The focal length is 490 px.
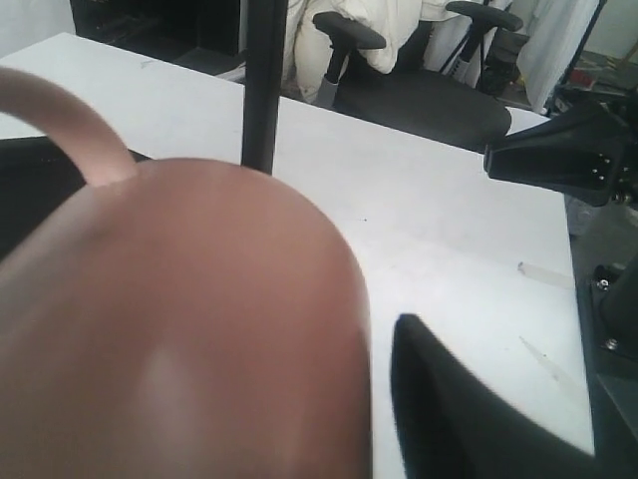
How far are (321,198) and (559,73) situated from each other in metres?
2.05

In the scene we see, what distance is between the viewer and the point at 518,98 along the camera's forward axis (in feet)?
8.45

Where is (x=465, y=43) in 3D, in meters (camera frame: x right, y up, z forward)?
(0.512, 0.605, 1.720)

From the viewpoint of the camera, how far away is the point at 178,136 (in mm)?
597

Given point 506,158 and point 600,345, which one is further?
point 600,345

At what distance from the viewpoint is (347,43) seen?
1.31 m

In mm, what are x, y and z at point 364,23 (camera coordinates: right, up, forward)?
(127, 530, 1348)

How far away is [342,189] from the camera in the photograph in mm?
557

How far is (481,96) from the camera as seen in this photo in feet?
5.17

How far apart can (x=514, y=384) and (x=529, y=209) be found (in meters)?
0.26

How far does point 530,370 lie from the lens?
0.40 meters

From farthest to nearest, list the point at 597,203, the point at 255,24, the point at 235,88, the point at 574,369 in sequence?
the point at 235,88 → the point at 574,369 → the point at 597,203 → the point at 255,24

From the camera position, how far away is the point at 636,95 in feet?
0.98

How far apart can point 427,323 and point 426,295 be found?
0.03m

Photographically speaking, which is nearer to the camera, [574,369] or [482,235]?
[574,369]

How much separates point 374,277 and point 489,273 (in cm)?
11.9

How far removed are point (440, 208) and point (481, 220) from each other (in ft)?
0.15

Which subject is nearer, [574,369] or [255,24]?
[255,24]

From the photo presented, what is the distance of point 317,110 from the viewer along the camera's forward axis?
0.70 metres

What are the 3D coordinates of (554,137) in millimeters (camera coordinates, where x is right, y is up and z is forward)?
(144, 49, 300)

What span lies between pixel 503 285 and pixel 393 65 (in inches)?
45.57

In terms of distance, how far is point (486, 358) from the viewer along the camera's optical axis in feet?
1.31

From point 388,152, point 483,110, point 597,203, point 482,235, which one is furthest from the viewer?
point 483,110
